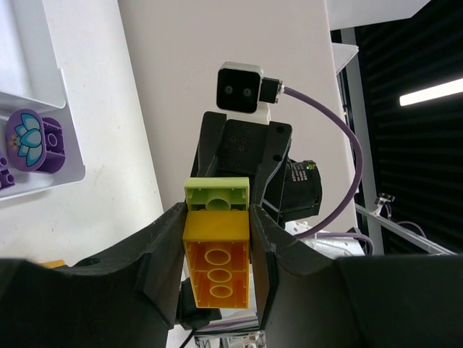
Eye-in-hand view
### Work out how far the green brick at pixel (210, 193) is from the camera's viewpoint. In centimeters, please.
Roughly 14.8 centimeters.

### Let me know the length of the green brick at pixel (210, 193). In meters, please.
0.032 meters or so.

